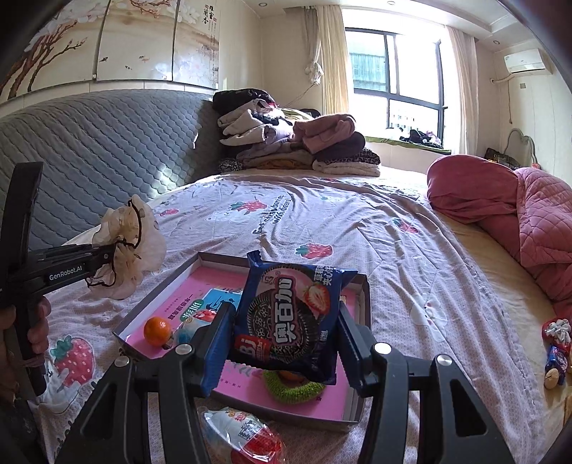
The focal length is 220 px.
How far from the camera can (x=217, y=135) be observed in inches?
50.20

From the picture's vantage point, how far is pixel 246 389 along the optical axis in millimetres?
193

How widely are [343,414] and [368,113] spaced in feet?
11.74

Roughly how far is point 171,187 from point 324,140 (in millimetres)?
846

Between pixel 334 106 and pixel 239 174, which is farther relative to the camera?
pixel 334 106

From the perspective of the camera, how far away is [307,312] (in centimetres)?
10.3

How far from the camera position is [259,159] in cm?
127.2

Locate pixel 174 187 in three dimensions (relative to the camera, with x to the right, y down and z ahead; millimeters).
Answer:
(-564, -325, 1006)

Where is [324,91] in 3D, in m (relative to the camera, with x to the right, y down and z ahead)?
(0.482, -1.869, 2.063)

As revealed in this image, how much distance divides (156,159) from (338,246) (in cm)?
94.4

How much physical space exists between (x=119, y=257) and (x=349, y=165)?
3.853 ft

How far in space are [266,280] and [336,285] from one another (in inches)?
1.42

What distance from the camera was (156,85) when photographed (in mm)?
918

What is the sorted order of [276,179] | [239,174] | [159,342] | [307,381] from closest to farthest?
1. [307,381]
2. [159,342]
3. [276,179]
4. [239,174]

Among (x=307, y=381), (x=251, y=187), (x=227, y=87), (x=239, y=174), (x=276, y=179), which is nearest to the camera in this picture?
(x=307, y=381)

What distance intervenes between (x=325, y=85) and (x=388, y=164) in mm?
1253

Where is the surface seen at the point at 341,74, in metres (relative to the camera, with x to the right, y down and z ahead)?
(0.667, -2.023, 1.854)

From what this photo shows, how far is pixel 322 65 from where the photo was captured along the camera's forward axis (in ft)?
6.23

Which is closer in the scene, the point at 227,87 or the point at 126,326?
the point at 126,326

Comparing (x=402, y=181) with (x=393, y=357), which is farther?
(x=402, y=181)

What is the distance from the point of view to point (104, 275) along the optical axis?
15.5cm

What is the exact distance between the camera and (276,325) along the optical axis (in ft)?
0.34

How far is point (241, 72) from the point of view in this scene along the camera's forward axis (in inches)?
69.77
